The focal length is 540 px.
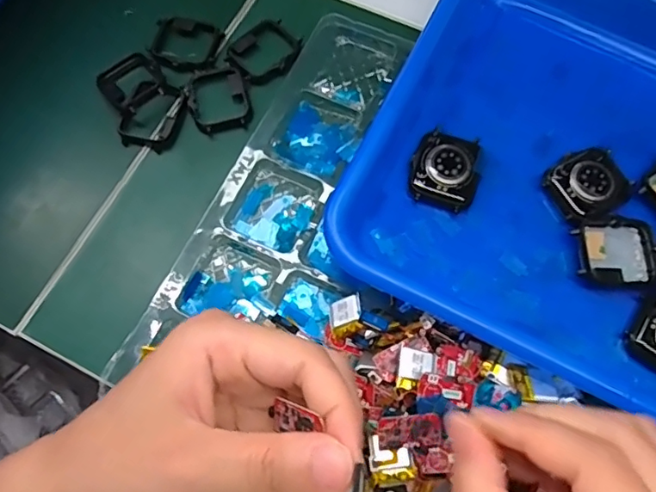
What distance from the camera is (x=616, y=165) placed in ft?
0.990

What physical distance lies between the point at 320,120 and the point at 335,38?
61mm

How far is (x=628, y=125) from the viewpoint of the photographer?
0.318 metres

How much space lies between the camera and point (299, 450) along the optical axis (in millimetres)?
166

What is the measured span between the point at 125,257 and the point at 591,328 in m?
0.259

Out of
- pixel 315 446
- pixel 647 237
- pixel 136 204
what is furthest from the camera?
pixel 136 204

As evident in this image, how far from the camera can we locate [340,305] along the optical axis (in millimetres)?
281

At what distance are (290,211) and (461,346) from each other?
0.407 ft

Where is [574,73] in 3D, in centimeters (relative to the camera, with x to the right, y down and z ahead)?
(15.2, -10.7, 33.3)

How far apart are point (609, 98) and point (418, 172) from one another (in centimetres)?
13.7

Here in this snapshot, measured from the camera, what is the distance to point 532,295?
0.282 meters

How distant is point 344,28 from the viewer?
359mm

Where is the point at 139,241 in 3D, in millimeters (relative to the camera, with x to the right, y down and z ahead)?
(-113, -3, 323)

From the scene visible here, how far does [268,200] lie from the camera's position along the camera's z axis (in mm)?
324

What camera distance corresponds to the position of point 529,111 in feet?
1.043

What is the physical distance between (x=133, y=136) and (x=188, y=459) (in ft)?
0.766

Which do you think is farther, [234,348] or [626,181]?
[626,181]

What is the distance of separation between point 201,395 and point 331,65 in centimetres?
24.3

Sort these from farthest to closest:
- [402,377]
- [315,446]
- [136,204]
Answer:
[136,204] > [402,377] > [315,446]

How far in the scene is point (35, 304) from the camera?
30.9 cm

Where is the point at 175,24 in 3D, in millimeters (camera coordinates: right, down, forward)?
(-102, -149, 359)

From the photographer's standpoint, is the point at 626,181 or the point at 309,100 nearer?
the point at 626,181
